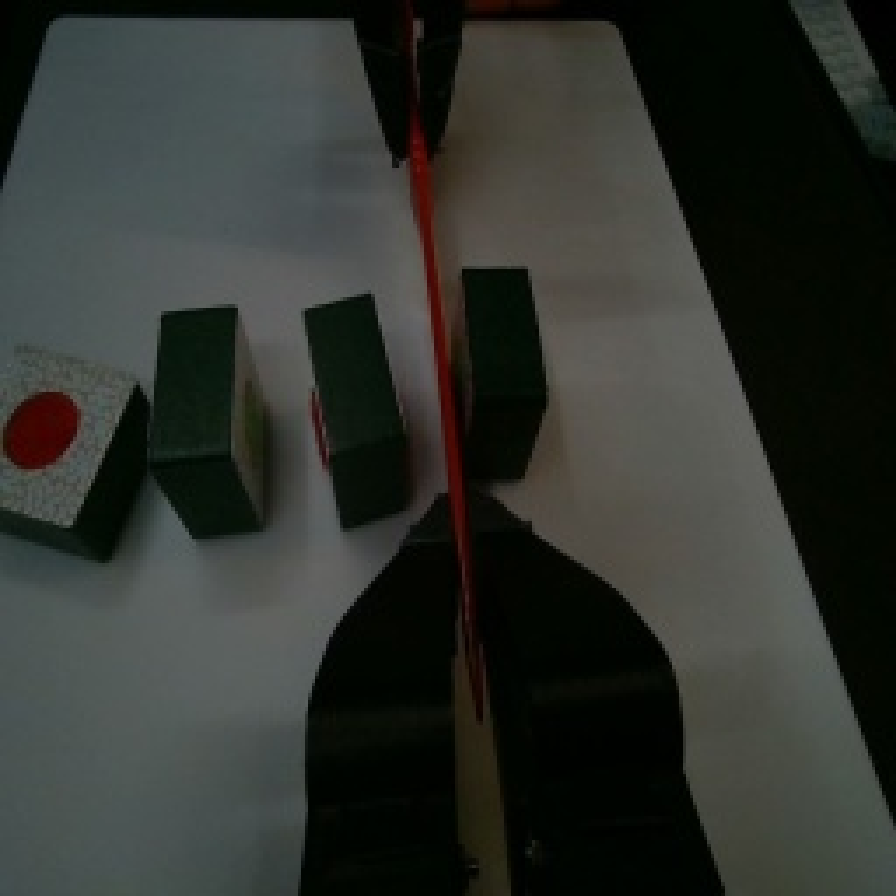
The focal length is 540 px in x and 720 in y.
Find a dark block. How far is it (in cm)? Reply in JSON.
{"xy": [362, 425], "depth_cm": 12.9}
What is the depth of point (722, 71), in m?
0.246
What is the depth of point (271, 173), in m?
0.203
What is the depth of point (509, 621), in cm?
8.8
